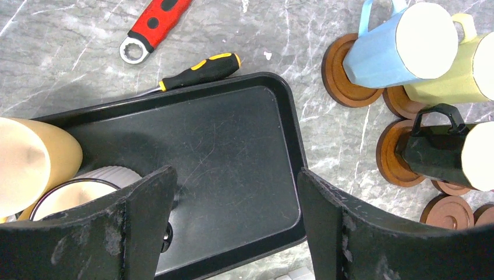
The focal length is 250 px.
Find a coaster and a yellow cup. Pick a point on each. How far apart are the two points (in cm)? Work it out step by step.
Coaster: pixel (397, 173), depth ≈ 40.1 cm
Yellow cup: pixel (463, 86), depth ≈ 30.4 cm
Offset across the image ≈ 12.2 cm
Depth offset = 40.1 - 30.4 = 9.7 cm
Straight-line distance = √(offset across the image² + depth offset²) = √(12.2² + 9.7²) = 15.6 cm
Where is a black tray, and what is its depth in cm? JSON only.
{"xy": [215, 128], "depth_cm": 33.8}
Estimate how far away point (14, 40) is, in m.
0.28
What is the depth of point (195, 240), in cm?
33.7
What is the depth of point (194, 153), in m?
0.33
